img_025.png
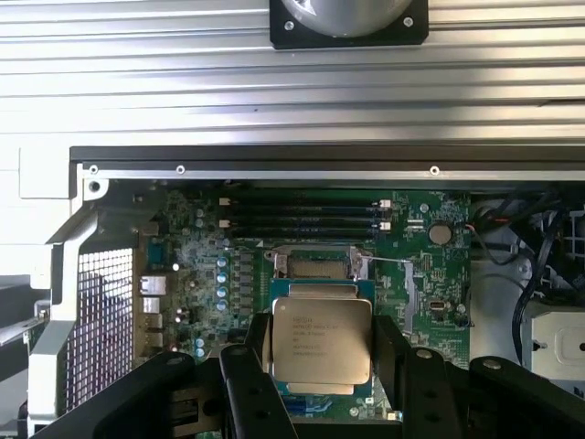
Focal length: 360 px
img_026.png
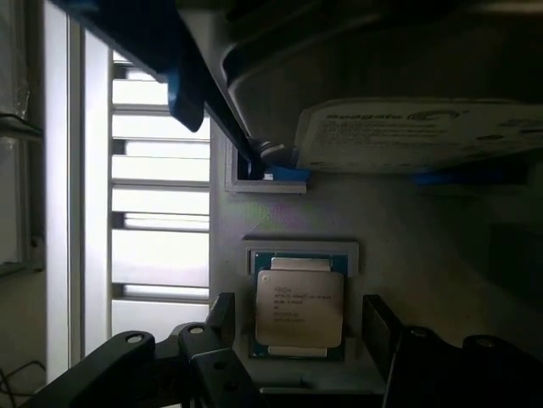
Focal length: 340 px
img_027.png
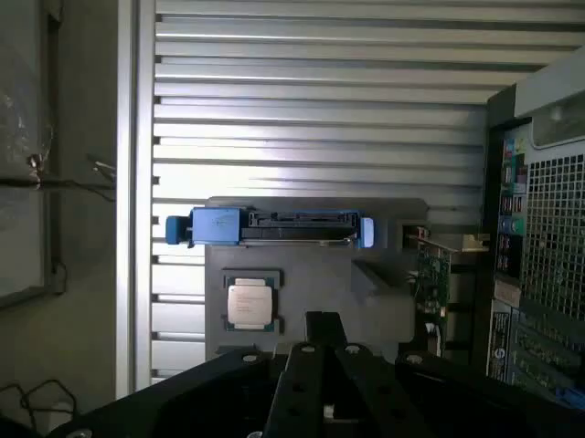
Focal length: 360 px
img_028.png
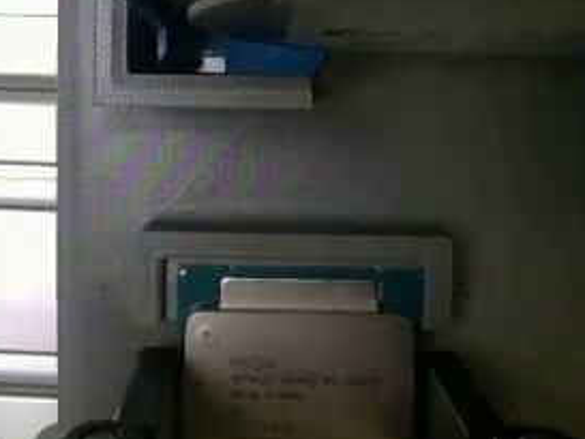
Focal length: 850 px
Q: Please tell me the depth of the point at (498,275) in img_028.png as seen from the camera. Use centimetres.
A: 16.9 centimeters.
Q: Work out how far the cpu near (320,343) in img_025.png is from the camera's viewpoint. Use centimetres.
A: 13.4 centimeters.
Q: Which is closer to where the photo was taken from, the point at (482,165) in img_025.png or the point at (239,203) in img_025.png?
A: The point at (482,165) in img_025.png.
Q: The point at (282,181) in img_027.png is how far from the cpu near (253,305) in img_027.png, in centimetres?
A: 12.5 centimeters.
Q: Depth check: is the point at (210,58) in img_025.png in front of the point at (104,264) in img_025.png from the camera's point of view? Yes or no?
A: No.
